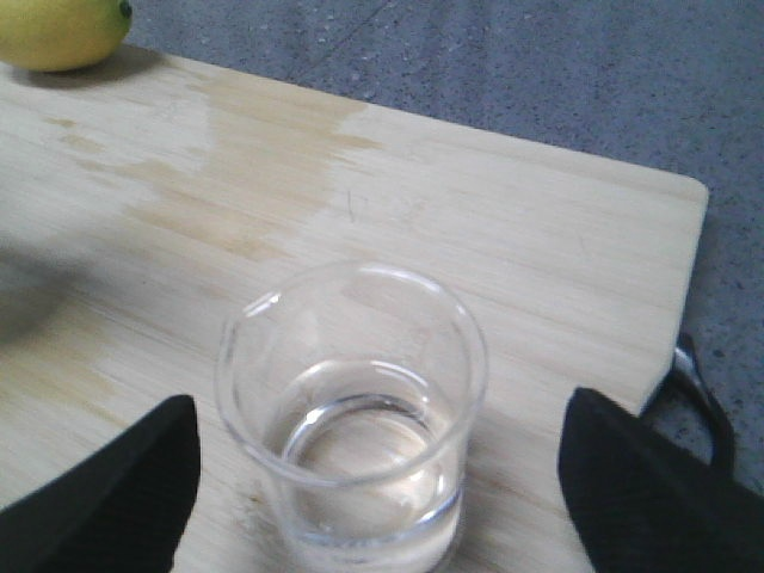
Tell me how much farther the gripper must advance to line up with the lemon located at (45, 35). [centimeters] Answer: 20.8 centimeters.
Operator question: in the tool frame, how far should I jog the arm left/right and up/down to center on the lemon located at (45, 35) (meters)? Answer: Left: 0.161 meters, up: 0.079 meters.
